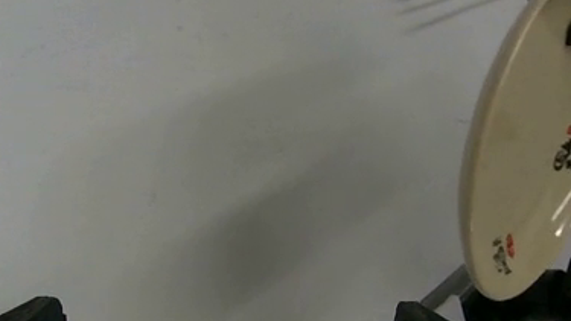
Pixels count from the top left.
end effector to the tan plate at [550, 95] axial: 15 centimetres.
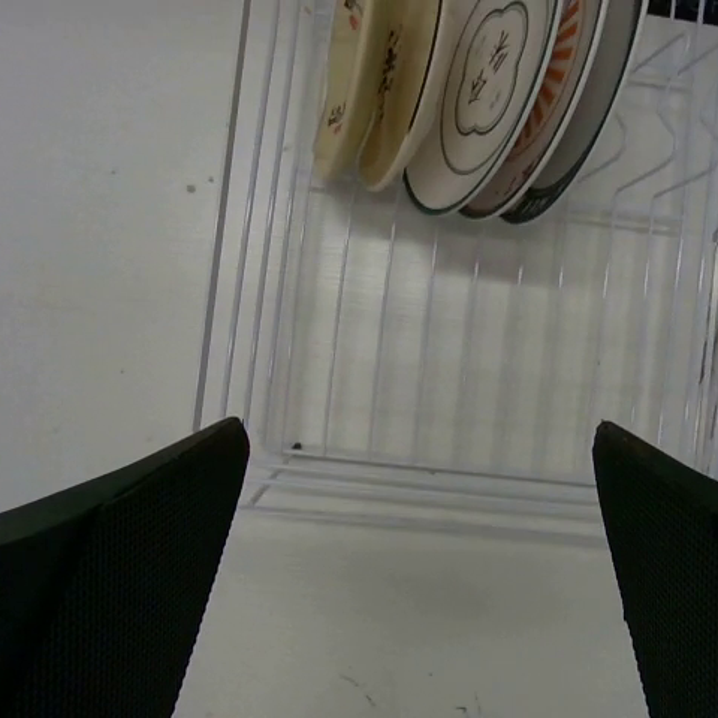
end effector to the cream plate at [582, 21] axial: 21 centimetres.
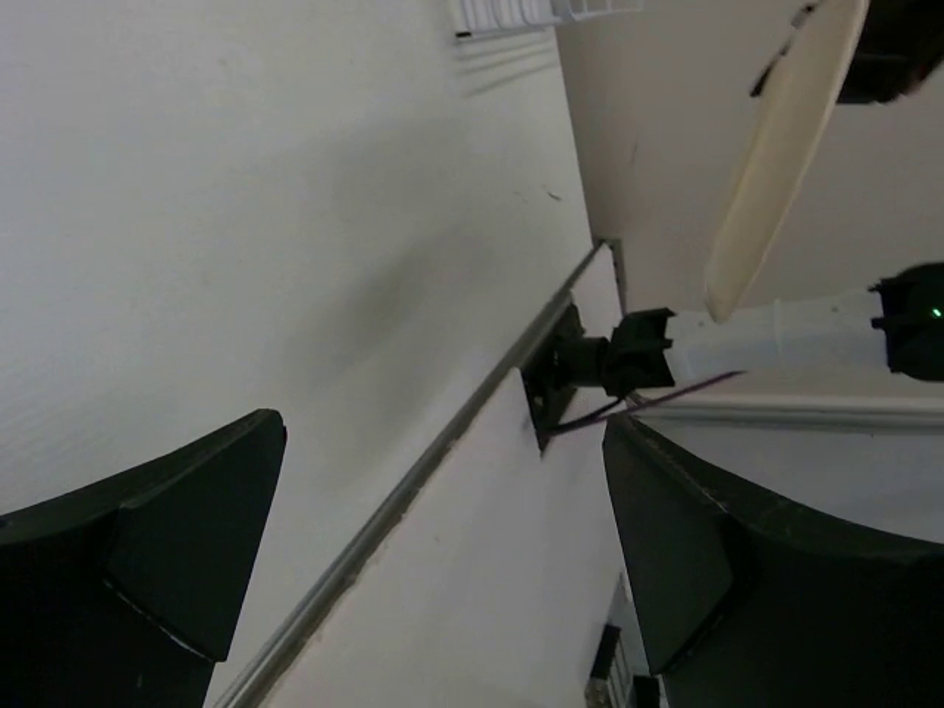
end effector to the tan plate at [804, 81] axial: 12 centimetres.
